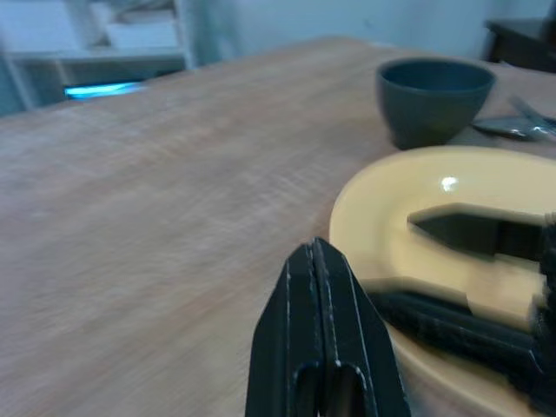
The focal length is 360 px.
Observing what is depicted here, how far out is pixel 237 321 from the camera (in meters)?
0.181

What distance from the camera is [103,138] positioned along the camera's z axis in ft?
1.211

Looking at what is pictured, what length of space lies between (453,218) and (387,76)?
0.181m

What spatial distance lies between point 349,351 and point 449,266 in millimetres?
156

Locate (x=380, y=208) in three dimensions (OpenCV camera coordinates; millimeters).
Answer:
(67, 0, 239)

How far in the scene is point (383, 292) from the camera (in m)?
0.149

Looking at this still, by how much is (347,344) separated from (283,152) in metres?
0.277

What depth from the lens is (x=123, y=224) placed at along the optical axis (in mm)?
254

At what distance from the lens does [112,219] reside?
0.855 feet

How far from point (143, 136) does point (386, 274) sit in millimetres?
288

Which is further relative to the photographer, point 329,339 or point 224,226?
point 224,226

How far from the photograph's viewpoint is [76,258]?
0.748 ft

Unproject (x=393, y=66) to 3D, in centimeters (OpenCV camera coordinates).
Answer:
(10.7, -13.4, 33.6)

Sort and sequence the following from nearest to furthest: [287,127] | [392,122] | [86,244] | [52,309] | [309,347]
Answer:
[309,347] → [52,309] → [86,244] → [392,122] → [287,127]

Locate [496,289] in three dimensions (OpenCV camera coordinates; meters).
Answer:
(0.112, 0.043, 0.183)

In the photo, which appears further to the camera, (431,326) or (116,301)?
(116,301)

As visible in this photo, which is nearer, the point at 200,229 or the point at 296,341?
the point at 296,341

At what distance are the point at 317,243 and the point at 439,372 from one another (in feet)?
0.286

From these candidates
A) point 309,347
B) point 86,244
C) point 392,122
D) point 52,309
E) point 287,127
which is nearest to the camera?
point 309,347

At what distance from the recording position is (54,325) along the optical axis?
0.186m

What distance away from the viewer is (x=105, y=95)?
457mm

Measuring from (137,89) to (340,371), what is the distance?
50.5 cm

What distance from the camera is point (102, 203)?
0.907 ft
